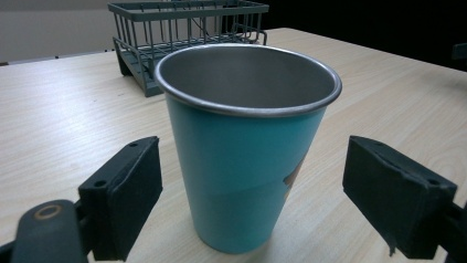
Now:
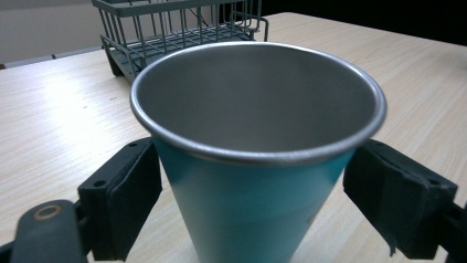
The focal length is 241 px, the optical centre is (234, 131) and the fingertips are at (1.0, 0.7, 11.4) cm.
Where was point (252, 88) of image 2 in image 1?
[247, 81]
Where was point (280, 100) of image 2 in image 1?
[270, 92]
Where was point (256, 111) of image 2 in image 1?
[250, 101]
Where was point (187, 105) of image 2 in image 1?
[194, 91]
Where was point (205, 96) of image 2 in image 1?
[209, 86]
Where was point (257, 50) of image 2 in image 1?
[253, 50]
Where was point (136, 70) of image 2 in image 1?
[144, 70]
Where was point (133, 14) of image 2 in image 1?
[145, 20]
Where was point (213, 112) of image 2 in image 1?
[215, 100]
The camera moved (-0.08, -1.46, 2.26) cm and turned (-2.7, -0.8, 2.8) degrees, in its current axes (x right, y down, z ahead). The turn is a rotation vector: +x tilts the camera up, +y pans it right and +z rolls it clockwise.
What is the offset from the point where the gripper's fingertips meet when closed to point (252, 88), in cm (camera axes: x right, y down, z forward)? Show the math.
In image 1: (247, 81)
Lens distortion: small
Corrected for the turn = (247, 81) rotated by (2.7, 0.8, -2.8) degrees = (248, 68)
Shift in y = 68 - 88 = -20 px
Pixels from centre = 68 - 131 = -63 px
Depth = (focal length * move down - pixels from centre * move ahead) / shift = (241 * (-1.46) - (-63) * 2.26) / (-20) = (-351.86 - (-142.38)) / (-20) = -209.48 / (-20) = 10.5 cm
Right of the camera = (x - centre x) * depth / focal length = (252 - 234) * 10.5 / 241 = 0.8 cm
Down from the camera = (y - centre y) * depth / focal length = (88 - 131) * 10.5 / 241 = -1.9 cm
From the fingertips = (right, down, depth) - fingertips = (0.8, -1.9, 10.5) - (1.0, 0.7, 11.4) = (-0.2, -2.6, -0.9) cm
Between the fingers? no
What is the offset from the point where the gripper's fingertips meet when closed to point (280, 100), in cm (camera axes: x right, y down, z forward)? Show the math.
In image 1: (270, 92)
Lens distortion: small
Corrected for the turn = (270, 92) rotated by (2.7, 0.8, -2.8) degrees = (272, 78)
Shift in y = 78 - 100 = -22 px
Pixels from centre = 78 - 131 = -53 px
Depth = (focal length * move down - pixels from centre * move ahead) / shift = (241 * (-1.46) - (-53) * 2.26) / (-22) = (-351.86 - (-119.78)) / (-22) = -232.08 / (-22) = 10.5 cm
Right of the camera = (x - centre x) * depth / focal length = (280 - 234) * 10.5 / 241 = 2.0 cm
Down from the camera = (y - centre y) * depth / focal length = (100 - 131) * 10.5 / 241 = -1.4 cm
From the fingertips = (right, down, depth) - fingertips = (2.0, -1.4, 10.5) - (1.0, 0.7, 11.4) = (1.0, -2.1, -0.9) cm
Between the fingers? no
